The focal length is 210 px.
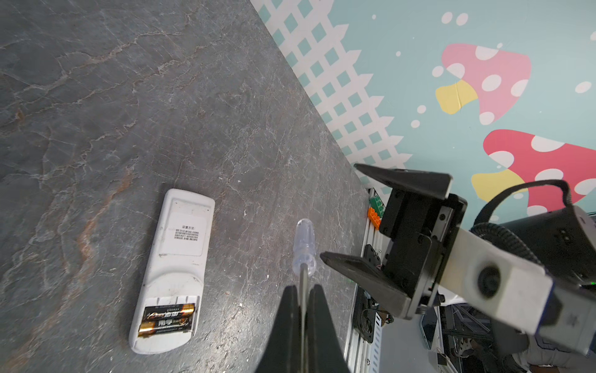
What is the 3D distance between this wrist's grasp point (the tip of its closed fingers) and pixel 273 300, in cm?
24.7

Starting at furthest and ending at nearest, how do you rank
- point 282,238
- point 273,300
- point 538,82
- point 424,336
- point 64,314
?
point 424,336
point 538,82
point 282,238
point 273,300
point 64,314

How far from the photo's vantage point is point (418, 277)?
18.5 centimetres

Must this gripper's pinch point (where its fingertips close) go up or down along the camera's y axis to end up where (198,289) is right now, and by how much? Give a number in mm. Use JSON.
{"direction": "down", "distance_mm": 60}

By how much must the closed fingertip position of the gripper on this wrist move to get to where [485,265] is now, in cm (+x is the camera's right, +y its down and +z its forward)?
(12.6, 0.4, 4.8)

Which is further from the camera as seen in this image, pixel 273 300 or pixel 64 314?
pixel 273 300

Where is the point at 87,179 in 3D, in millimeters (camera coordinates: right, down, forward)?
(-204, -1, 198)

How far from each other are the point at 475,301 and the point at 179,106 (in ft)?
1.195

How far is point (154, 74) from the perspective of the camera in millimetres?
274

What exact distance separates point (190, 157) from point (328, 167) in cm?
34.1

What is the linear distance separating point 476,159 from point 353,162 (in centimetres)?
31.9

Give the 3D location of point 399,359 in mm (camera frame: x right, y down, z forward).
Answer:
(240, 413, 513)

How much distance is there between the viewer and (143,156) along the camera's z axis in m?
0.238

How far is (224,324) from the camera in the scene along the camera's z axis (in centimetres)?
25.0

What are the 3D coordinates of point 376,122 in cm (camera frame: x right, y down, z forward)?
(21.0, -15.2, 58.6)

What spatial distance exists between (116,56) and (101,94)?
5.5cm

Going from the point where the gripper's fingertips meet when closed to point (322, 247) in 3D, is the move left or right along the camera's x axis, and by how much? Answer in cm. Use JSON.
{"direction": "right", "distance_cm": 4.2}

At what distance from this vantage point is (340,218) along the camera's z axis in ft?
1.671

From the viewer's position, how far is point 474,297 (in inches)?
5.60

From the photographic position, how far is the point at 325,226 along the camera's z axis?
17.91 inches

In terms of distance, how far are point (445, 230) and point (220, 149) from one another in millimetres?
296

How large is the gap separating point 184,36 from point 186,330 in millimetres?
376

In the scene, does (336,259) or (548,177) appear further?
(548,177)

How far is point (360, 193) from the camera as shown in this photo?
63.6cm

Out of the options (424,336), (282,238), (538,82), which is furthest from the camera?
(424,336)

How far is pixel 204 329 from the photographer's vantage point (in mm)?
235

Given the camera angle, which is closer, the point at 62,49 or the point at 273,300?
the point at 62,49
